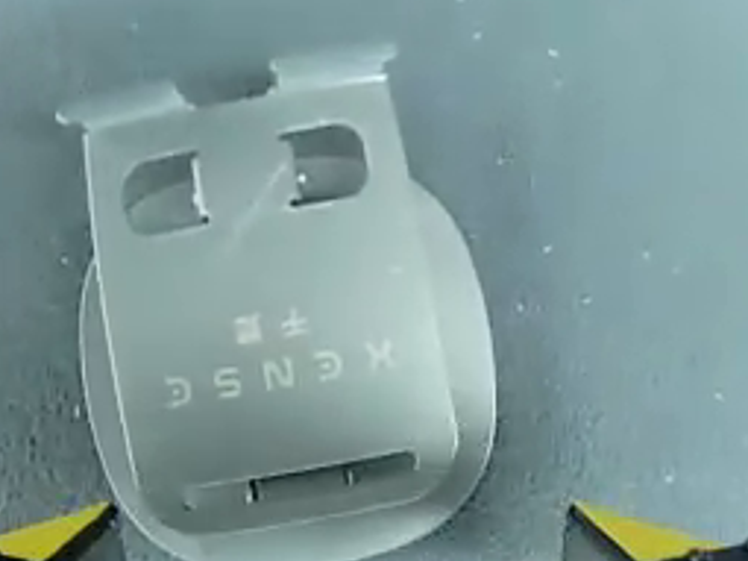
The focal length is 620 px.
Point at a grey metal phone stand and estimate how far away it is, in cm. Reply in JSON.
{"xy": [280, 348], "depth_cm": 10.7}
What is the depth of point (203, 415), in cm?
10.6
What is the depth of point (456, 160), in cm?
13.2
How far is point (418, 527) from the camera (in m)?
0.125
